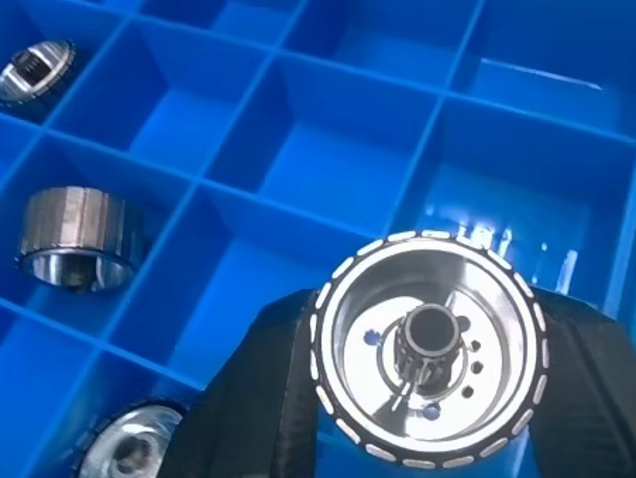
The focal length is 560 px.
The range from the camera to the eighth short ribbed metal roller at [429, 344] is 84 millimetres.
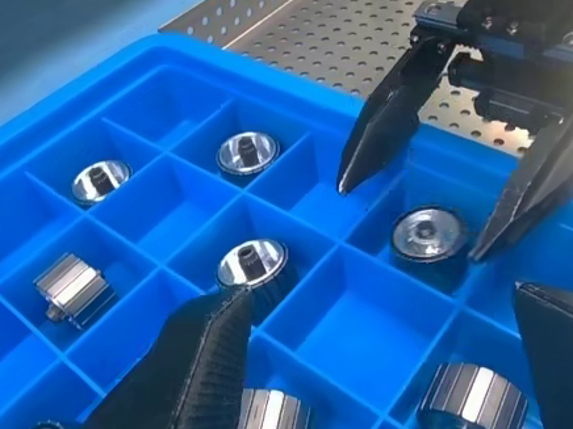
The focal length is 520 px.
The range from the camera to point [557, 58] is 172 millimetres.
